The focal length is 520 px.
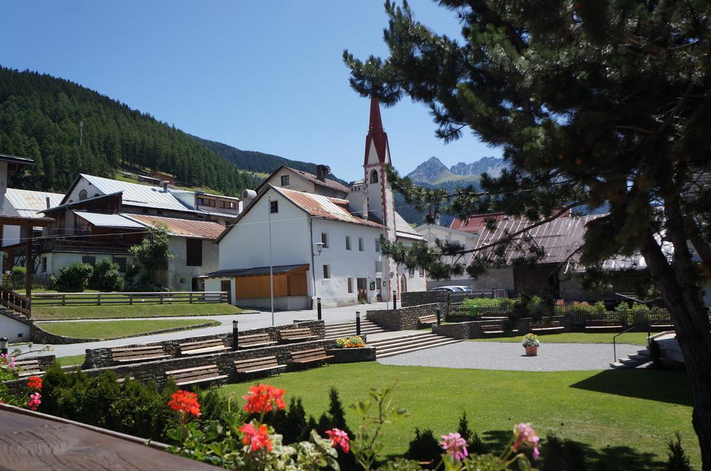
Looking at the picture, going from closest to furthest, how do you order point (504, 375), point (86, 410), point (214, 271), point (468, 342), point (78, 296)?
point (86, 410) → point (504, 375) → point (468, 342) → point (78, 296) → point (214, 271)

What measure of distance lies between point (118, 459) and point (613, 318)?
2866 centimetres

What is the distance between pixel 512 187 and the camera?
758cm

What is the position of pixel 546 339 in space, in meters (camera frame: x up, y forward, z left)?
(-4.99, 24.94, -9.14)

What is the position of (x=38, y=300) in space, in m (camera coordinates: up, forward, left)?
(-3.71, 29.84, 18.19)

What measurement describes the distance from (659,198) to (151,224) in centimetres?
4824

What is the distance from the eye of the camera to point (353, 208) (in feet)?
160

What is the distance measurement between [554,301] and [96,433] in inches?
267

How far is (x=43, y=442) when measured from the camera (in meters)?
2.06

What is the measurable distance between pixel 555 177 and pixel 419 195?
2.42m

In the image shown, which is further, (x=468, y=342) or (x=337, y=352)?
(x=468, y=342)

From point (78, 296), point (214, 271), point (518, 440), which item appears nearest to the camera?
point (518, 440)

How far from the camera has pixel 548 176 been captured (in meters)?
6.09

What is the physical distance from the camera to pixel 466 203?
25.8 ft

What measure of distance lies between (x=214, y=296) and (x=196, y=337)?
66.2 ft

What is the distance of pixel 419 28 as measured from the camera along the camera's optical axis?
7.39m

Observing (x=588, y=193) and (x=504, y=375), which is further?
(x=504, y=375)

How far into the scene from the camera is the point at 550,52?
5.04 m

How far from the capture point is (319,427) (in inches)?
238

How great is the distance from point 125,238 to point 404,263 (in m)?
45.4

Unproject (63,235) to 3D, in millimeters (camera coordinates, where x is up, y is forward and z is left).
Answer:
(0, 43938, 24670)

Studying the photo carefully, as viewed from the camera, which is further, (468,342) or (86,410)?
(468,342)

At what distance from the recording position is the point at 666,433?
9133 mm
